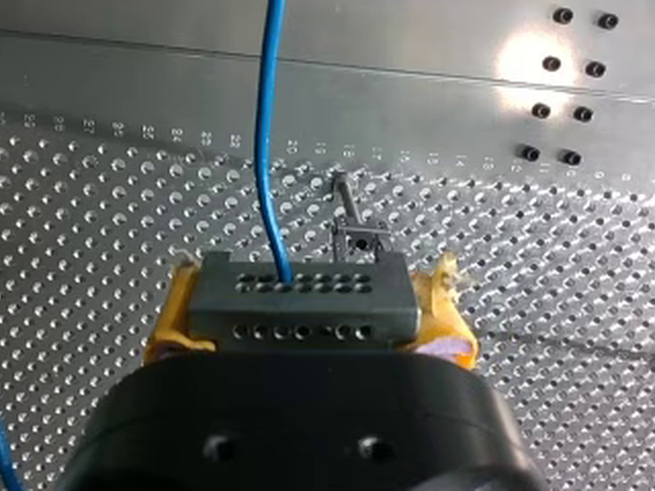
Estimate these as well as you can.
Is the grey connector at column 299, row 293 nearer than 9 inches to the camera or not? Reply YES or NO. YES.
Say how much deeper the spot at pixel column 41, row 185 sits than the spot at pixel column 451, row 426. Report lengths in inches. About 13.9 inches.
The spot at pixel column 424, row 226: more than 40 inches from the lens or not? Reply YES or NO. NO.
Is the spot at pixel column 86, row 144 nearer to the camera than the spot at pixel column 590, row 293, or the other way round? The spot at pixel column 86, row 144.
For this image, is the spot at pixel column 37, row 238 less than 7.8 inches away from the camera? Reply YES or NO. NO.
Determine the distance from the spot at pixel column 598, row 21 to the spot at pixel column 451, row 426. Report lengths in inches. About 16.1 inches.
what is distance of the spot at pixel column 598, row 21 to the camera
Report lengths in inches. About 16.2 inches.
